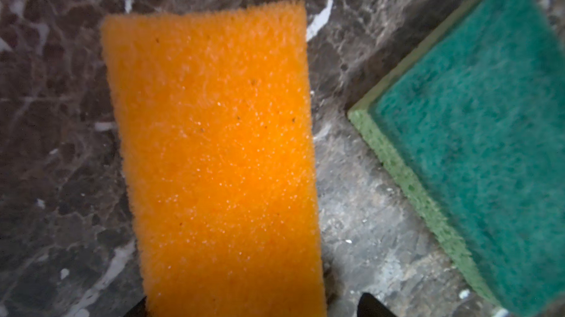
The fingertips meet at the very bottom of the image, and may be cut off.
Query: What's the hand-relative offset to the orange sponge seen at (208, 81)?
Result: left by 0.7 in; up by 3.3 in; forward by 0.9 in
